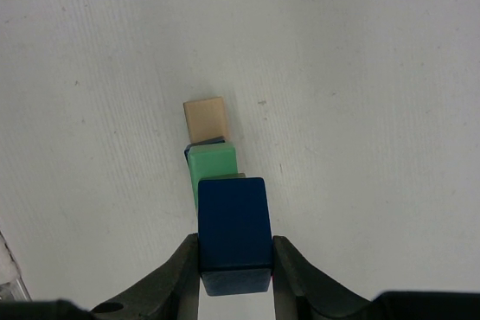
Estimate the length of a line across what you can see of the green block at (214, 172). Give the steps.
Actual size ≈ 2.9 cm
Edge pixels: (191, 177), (237, 168)
Size in pixels = √((237 − 191)² + (177 − 168)²) = 47 px
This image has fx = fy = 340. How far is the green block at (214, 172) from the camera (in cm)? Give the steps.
Distance from the camera = focal length × actual size / size in pixels = 340 × 2.9 / 47 = 21.0 cm
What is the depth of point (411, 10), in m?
0.285
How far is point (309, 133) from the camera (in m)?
0.309
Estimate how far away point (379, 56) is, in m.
0.293
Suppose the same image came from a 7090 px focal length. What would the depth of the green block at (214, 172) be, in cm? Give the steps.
Distance from the camera = focal length × actual size / size in pixels = 7090 × 2.9 / 47 = 437.5 cm
